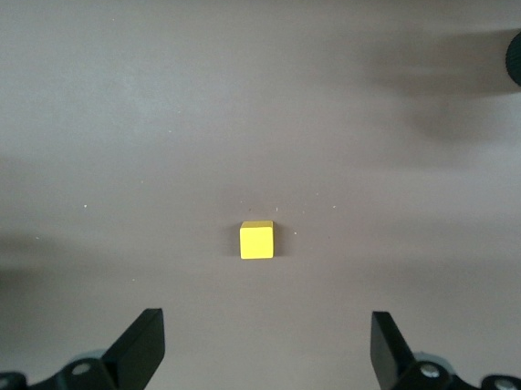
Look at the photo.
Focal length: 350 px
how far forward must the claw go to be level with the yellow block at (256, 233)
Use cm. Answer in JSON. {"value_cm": 37.1}
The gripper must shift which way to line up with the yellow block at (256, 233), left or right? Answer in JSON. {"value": "left"}
